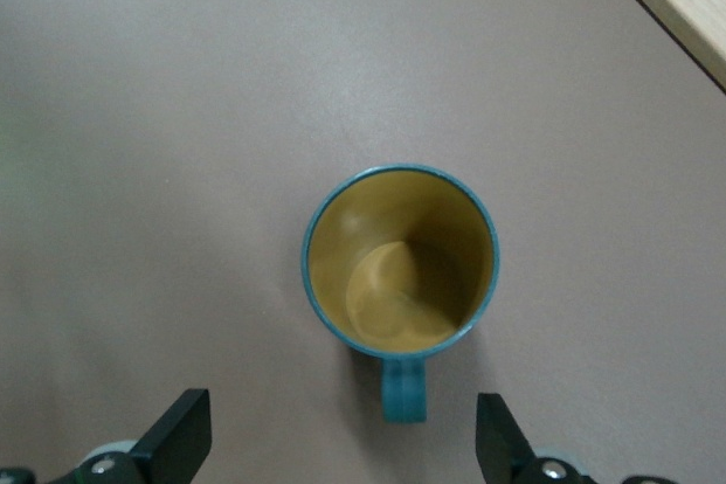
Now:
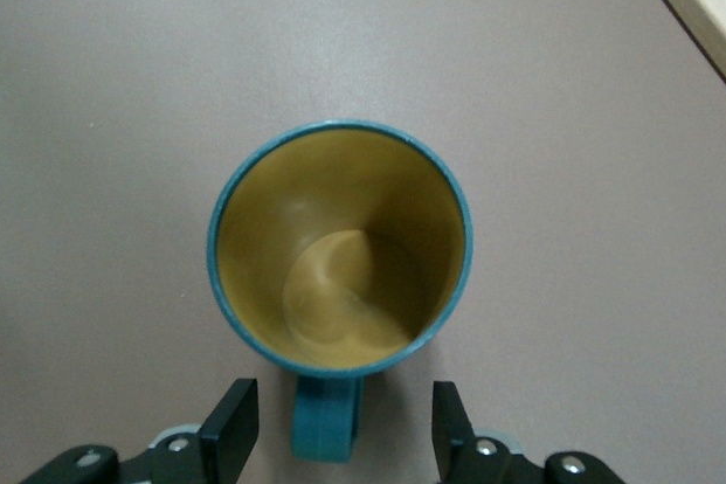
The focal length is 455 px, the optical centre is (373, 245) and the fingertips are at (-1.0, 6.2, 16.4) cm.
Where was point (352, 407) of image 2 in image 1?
[423, 380]
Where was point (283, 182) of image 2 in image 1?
[345, 215]
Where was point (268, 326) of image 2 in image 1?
[344, 324]
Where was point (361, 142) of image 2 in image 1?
[403, 178]
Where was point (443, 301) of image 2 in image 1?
[481, 293]
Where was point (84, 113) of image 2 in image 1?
[160, 171]
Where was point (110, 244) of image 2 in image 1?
[197, 277]
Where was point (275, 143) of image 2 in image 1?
[339, 188]
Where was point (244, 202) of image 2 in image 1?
[320, 239]
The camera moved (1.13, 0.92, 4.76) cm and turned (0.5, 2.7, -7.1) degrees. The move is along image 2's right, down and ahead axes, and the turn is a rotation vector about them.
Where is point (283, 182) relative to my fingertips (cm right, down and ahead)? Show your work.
Match in image 1: (345, 215)
Lens distortion: small
Without the rotation = (345, 215) rotated by (-0.5, -2.7, 7.1) degrees = (327, 214)
Shift in x = 327 - 283 = 44 px
Pixels from centre = 327 - 373 = -46 px
Depth = (focal length * move right - pixels from centre * move ahead) / shift = (455 * 1.13 - (-46) * 4.76) / 44 = (514.15 - (-218.96)) / 44 = 733.11 / 44 = 16.7 cm
Right of the camera = (x - centre x) * depth / focal length = (283 - 373) * 16.7 / 455 = -3.3 cm
Down from the camera = (y - centre y) * depth / focal length = (182 - 245) * 16.7 / 455 = -2.3 cm
Offset = (right, down, depth) - fingertips = (-3.3, -2.3, 16.7) - (-1.0, 6.2, 16.4) = (-2.3, -8.5, 0.3) cm
Is that point where the fingertips would close? no
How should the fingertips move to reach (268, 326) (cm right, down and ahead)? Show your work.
Match in image 1: (344, 324)
Lens distortion: small
Without the rotation = (344, 324) rotated by (-0.5, -2.7, 7.1) degrees = (313, 323)
Shift in x = 313 - 268 = 45 px
Pixels from centre = 313 - 373 = -60 px
Depth = (focal length * move right - pixels from centre * move ahead) / shift = (455 * 1.13 - (-60) * 4.76) / 45 = (514.15 - (-285.6)) / 45 = 799.75 / 45 = 17.8 cm
Right of the camera = (x - centre x) * depth / focal length = (268 - 373) * 17.8 / 455 = -4.1 cm
Down from the camera = (y - centre y) * depth / focal length = (326 - 245) * 17.8 / 455 = 3.2 cm
Offset = (right, down, depth) - fingertips = (-4.1, 3.2, 17.8) - (-1.0, 6.2, 16.4) = (-3.1, -3.0, 1.4) cm
Is that point where the fingertips would close? no
